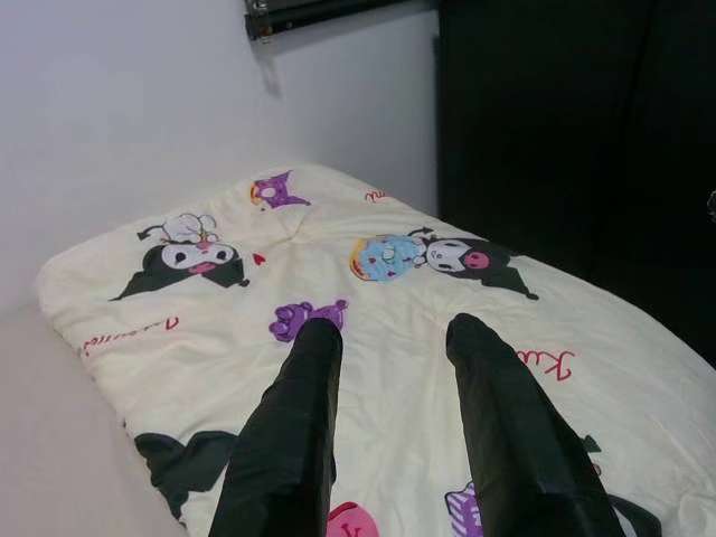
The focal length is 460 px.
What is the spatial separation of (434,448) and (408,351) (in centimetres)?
14.3

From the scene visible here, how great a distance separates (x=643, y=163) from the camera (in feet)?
3.117

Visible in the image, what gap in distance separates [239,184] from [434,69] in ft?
2.077

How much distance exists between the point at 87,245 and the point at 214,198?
23.9 centimetres

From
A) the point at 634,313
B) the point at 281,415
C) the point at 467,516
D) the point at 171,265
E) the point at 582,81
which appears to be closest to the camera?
the point at 281,415

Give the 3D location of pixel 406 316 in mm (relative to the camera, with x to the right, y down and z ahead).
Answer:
(63, 64, 638)

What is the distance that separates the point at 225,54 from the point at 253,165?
0.221 metres

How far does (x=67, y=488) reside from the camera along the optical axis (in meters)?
0.523

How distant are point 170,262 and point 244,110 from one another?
1.161 ft

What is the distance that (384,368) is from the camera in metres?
0.564

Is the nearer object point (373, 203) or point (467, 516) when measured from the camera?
point (467, 516)

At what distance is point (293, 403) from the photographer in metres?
0.073

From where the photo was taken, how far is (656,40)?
840 millimetres

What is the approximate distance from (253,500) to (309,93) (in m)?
1.027

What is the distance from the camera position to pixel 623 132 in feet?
3.117

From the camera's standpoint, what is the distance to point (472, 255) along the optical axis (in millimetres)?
741

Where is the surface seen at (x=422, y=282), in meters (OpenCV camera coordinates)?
(0.092, 0.019, 0.693)

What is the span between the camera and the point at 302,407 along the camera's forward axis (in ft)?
0.234

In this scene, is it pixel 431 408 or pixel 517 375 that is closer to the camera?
pixel 517 375

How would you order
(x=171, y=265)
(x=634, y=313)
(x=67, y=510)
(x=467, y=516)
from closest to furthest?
(x=467, y=516), (x=67, y=510), (x=634, y=313), (x=171, y=265)

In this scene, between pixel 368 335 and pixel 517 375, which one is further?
pixel 368 335

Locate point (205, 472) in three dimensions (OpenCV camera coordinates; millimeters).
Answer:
(-160, 207, 466)

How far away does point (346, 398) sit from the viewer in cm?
52.8
